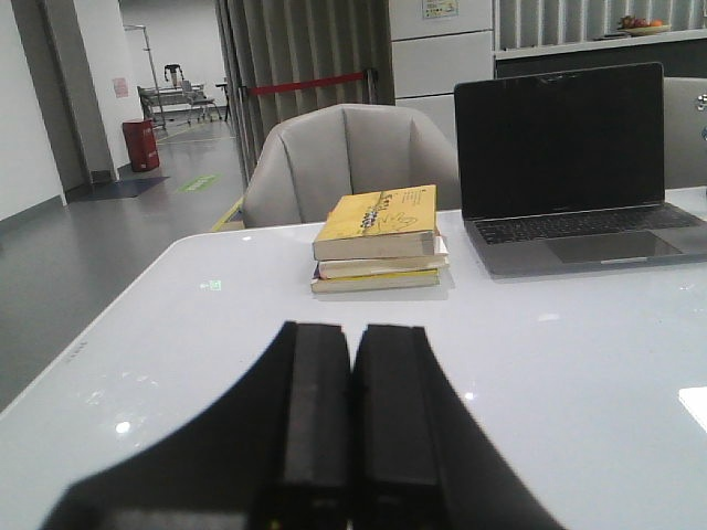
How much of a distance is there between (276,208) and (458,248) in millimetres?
487

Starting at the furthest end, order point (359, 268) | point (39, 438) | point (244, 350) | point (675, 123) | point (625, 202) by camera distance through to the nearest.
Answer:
point (675, 123)
point (625, 202)
point (359, 268)
point (244, 350)
point (39, 438)

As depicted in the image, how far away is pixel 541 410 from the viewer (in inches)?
16.25

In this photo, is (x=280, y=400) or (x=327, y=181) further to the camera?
(x=327, y=181)

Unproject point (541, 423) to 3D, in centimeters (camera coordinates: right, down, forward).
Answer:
(13.7, 13.4, 39.8)

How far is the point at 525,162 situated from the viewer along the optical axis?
816 mm

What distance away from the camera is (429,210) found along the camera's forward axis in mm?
698

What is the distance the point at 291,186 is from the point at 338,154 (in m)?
0.14

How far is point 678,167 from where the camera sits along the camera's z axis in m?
1.05

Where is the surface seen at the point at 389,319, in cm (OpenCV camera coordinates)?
(3.7, 8.5, 57.8)

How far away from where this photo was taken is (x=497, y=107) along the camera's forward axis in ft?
2.63

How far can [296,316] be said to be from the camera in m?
0.61

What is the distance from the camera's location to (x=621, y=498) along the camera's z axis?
1.077 feet

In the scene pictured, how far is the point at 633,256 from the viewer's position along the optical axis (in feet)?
2.10

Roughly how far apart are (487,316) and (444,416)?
0.49 meters

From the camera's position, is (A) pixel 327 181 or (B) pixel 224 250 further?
(A) pixel 327 181

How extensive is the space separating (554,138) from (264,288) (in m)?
0.48

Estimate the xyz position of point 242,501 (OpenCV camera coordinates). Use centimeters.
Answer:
(-1.3, 3.0, 6.2)

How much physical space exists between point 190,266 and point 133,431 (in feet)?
1.25

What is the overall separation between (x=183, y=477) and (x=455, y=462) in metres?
0.04

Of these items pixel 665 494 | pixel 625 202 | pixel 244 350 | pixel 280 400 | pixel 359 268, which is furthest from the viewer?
pixel 625 202

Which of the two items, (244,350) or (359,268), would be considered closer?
(244,350)

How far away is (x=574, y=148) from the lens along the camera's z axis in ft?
2.66
